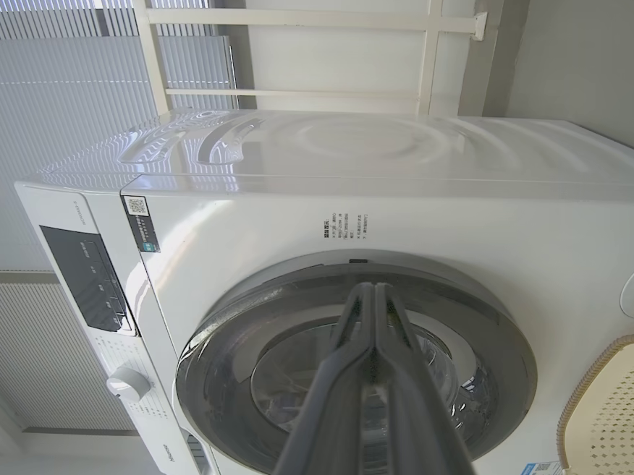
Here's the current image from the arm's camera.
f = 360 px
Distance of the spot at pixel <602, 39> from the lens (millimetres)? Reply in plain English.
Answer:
In this image, the depth of the spot at pixel <602, 39> is roughly 552 millimetres.
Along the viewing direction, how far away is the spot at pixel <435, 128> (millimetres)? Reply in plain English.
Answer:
From where the picture was taken, the spot at pixel <435, 128> is about 576 millimetres away.
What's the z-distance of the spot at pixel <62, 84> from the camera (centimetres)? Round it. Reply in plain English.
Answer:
Seen from the camera, the spot at pixel <62, 84> lies at a depth of 115 centimetres.
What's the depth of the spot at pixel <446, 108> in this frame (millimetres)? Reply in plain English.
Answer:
The depth of the spot at pixel <446, 108> is 1044 millimetres.
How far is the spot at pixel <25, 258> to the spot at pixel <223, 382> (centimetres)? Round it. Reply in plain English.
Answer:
The estimated distance from the spot at pixel <223, 382> to the spot at pixel <25, 258> is 145 centimetres.
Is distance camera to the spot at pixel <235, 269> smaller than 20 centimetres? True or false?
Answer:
false
